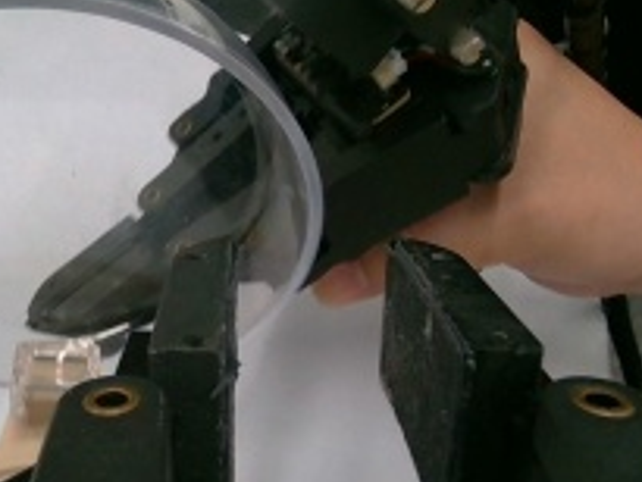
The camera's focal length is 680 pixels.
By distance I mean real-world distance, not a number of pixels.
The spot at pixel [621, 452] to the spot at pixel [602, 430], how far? 0.3 centimeters
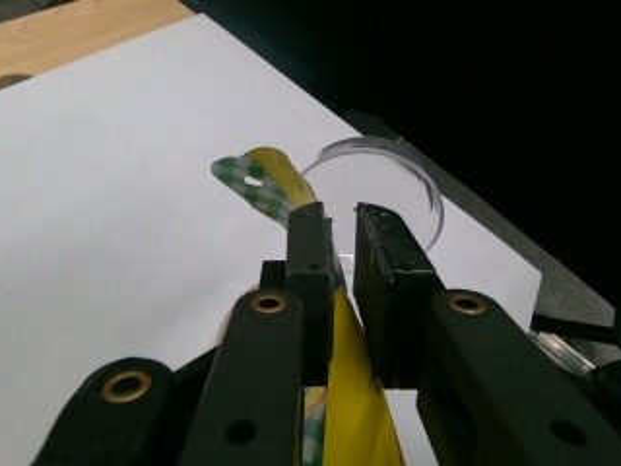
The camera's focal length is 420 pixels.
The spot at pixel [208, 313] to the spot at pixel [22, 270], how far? 12.6 centimeters
